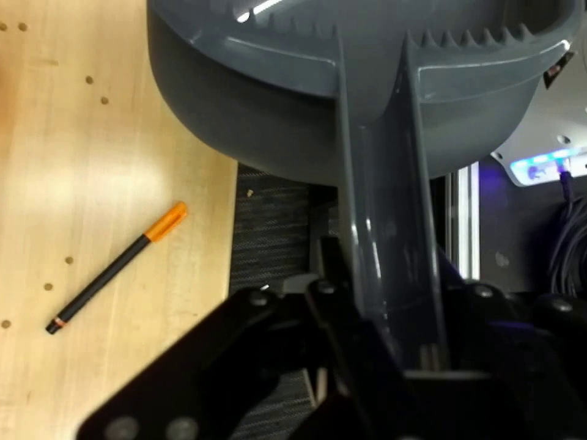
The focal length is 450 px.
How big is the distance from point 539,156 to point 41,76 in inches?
19.80

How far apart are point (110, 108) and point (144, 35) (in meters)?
0.076

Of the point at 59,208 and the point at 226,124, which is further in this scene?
the point at 59,208

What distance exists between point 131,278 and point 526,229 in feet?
1.433

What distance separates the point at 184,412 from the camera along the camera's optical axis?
0.083m

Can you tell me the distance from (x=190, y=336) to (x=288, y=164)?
4.02 inches

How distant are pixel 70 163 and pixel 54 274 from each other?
94 millimetres

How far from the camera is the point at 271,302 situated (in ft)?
0.393

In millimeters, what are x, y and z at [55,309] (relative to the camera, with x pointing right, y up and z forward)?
(-194, -73, 368)

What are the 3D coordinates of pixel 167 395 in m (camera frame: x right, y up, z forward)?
(-0.024, -0.033, 0.085)

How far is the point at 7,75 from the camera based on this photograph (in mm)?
382

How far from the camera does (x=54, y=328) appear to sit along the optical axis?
1.184ft

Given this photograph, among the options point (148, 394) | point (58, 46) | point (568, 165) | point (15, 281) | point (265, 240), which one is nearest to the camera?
point (148, 394)

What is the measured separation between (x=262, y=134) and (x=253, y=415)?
1335 mm

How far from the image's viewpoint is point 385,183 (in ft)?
0.500

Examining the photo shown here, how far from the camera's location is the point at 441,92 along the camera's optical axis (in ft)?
0.523

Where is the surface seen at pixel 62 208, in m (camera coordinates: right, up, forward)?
(-0.194, 0.010, 0.379)

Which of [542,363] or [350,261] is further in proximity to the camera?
[350,261]

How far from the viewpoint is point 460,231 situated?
0.473 m

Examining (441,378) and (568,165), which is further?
(568,165)

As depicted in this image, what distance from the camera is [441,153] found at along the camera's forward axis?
0.607 ft

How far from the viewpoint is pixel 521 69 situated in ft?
0.536

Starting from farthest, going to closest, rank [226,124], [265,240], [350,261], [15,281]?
[265,240] → [15,281] → [226,124] → [350,261]
